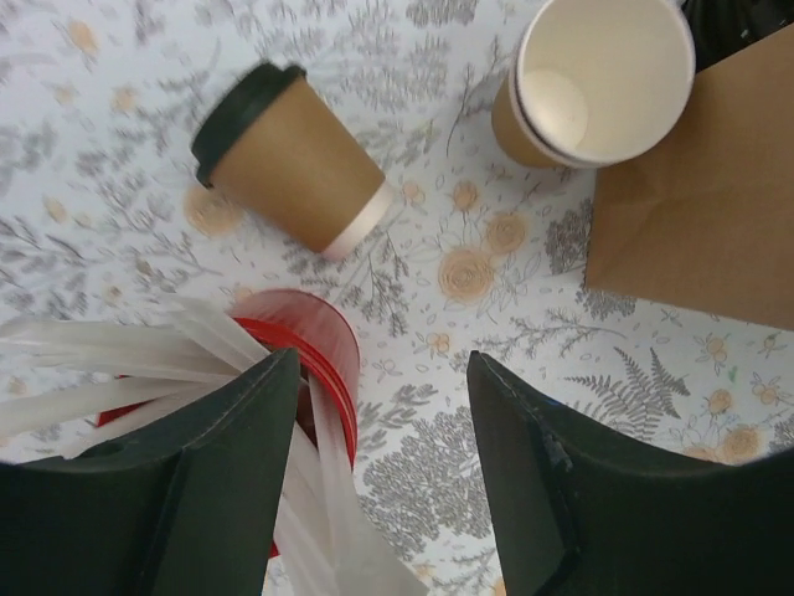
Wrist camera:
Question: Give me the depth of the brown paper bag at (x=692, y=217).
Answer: 24.2 cm

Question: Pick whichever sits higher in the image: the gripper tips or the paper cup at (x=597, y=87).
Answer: The paper cup at (x=597, y=87)

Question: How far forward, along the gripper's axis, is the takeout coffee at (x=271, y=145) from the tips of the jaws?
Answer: 14.4 cm

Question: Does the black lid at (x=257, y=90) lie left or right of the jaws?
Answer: Left

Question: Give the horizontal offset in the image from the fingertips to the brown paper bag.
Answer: 15.4 cm right

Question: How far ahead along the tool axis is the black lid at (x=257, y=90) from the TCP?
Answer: 16.3 cm

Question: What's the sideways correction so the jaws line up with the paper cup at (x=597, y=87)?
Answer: 12.6 cm right

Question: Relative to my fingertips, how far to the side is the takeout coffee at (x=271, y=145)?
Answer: 6.1 cm left

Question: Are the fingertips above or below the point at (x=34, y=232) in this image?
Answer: Below

